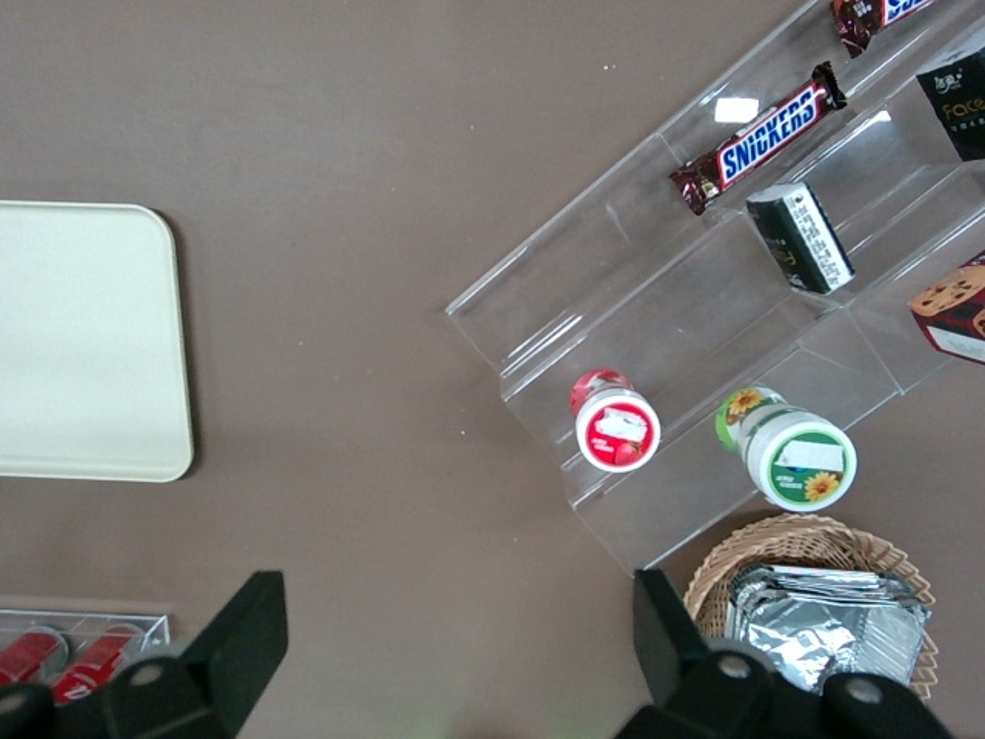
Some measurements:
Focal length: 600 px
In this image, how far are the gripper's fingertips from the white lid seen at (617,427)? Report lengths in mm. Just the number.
250
